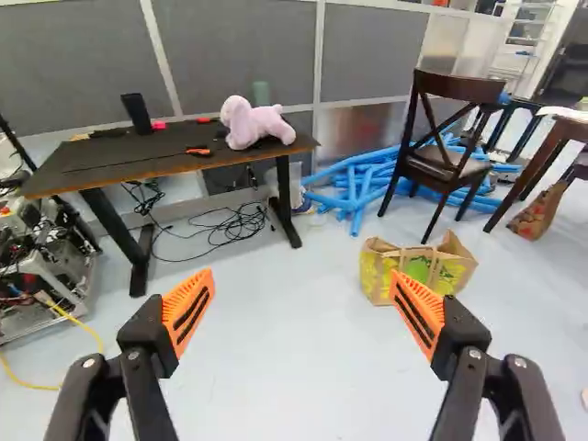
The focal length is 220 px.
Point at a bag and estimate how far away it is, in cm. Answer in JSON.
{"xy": [444, 266], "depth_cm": 101.6}
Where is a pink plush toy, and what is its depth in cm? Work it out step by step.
Location: (250, 124)
Opposite edges: (223, 124), (281, 118)
Apparent span = √((281 - 223)² + (124 - 118)²) = 58 px
True span ≈ 24.4 cm
Distance from the camera = focal length × true span / apparent span = 220 × 24.4 / 58 = 92.6 cm
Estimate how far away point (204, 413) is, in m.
0.765
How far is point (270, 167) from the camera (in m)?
1.558
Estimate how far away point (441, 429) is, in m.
0.077
